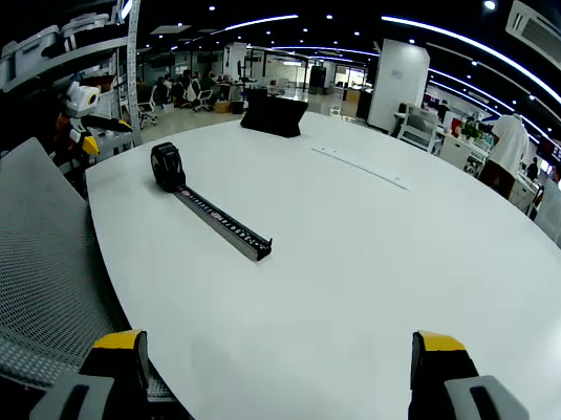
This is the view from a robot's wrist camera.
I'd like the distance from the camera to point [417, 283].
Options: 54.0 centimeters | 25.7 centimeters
25.7 centimeters
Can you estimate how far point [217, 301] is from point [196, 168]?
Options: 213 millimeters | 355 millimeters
355 millimeters
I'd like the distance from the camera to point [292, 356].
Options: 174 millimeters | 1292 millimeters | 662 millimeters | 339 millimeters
174 millimeters
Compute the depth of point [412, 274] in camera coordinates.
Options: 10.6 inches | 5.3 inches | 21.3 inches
10.6 inches
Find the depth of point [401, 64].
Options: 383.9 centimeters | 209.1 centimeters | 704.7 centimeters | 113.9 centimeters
383.9 centimeters
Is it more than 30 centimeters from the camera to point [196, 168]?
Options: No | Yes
Yes
